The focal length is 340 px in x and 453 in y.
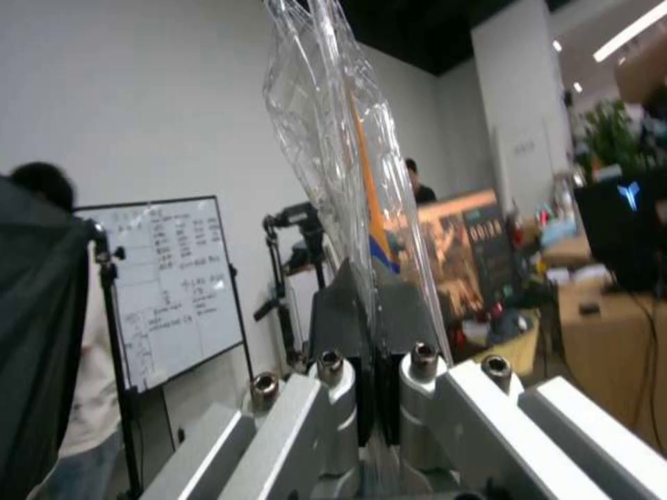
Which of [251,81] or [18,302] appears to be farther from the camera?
[251,81]

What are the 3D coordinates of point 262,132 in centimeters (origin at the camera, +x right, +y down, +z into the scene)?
(-53.9, -72.7, 273.5)

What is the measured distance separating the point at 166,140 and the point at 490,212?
1978mm

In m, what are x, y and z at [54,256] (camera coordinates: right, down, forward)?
(-0.560, 0.006, 0.686)

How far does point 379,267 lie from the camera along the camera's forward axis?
135 millimetres

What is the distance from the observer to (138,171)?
2.045m

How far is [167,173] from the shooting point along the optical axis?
2164 millimetres

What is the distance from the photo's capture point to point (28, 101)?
1723 mm

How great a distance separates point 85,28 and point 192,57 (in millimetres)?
630

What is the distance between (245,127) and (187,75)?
0.480 m

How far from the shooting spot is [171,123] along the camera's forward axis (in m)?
2.229

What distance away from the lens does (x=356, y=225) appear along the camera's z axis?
0.131 meters

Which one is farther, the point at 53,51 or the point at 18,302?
the point at 53,51

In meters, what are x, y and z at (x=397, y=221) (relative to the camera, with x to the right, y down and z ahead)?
(0.030, -0.010, 0.151)

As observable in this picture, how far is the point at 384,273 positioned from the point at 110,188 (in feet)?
7.331

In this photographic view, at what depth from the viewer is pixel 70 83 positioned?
185.0 cm

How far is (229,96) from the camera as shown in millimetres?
2563

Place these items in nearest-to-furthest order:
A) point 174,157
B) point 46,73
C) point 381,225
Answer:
1. point 381,225
2. point 46,73
3. point 174,157

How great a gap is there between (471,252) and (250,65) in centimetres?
229.2

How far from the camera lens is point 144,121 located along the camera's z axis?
6.894ft

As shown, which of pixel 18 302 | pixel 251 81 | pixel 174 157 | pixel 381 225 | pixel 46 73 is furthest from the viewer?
pixel 251 81

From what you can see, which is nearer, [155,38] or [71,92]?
[71,92]

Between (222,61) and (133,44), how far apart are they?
2.041 feet
